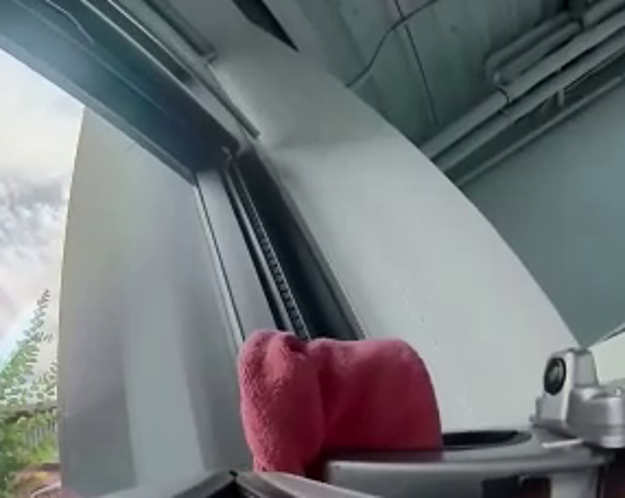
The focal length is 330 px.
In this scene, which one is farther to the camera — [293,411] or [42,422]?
[42,422]

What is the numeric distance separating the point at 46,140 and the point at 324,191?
262.9cm

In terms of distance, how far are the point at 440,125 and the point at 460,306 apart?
2.159 meters

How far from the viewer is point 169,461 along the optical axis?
0.441 meters

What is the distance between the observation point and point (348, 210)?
52.9cm

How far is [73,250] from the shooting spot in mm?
1069

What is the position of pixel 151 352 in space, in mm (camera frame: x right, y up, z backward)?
(-316, -204, -579)

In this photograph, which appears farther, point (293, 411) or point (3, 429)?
point (3, 429)

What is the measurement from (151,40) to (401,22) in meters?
1.592

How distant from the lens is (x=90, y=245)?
98.7 cm

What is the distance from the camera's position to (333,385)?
5.18 inches

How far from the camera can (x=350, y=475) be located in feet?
0.335

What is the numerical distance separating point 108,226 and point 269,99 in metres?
0.666

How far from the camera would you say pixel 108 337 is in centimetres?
71.1

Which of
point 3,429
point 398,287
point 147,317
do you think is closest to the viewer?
point 398,287

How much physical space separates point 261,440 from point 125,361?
2.193 feet

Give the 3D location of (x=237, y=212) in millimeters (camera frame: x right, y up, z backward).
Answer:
(-121, 61, -534)

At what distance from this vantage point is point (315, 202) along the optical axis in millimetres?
565

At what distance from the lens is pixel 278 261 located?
0.463 m

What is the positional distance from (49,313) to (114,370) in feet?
5.736

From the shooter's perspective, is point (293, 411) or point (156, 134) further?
point (156, 134)

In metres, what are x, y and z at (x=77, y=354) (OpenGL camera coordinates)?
(-0.679, -0.298, -0.767)

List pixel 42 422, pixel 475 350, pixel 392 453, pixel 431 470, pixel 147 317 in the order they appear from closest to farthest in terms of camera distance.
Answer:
1. pixel 431 470
2. pixel 392 453
3. pixel 475 350
4. pixel 147 317
5. pixel 42 422
